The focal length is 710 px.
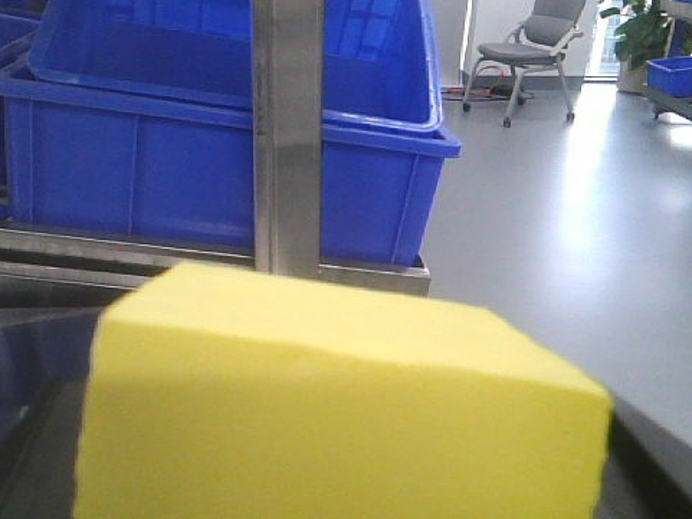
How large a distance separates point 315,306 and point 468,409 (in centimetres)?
2.3

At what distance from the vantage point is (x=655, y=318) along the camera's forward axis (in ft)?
7.407

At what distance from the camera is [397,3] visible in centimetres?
96.0

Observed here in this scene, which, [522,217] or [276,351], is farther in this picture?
[522,217]

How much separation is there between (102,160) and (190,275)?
26.63 inches

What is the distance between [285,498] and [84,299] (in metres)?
0.685

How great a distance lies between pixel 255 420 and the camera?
76 mm

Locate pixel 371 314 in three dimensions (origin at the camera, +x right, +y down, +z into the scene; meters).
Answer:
(0.003, 0.007, 0.093)

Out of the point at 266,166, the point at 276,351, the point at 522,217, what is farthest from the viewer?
the point at 522,217

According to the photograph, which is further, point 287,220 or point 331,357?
point 287,220

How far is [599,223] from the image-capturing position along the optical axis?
2.904 meters

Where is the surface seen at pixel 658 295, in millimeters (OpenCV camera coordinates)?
(1013, 115, 2389)

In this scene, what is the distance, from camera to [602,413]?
82 millimetres

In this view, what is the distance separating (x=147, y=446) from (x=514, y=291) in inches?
94.21

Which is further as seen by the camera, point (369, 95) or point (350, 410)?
point (369, 95)

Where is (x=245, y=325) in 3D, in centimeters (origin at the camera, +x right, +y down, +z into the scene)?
(-1.1, 0.7, 7.7)

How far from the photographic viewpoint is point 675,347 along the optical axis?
6.927 feet

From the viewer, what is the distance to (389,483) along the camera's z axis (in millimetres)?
80

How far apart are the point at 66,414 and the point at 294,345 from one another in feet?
0.135

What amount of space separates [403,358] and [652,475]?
36 millimetres

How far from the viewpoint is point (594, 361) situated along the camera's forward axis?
6.688 ft

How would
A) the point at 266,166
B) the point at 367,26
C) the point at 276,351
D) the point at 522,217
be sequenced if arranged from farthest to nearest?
the point at 522,217
the point at 367,26
the point at 266,166
the point at 276,351

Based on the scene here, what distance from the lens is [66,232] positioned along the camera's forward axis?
0.730 metres
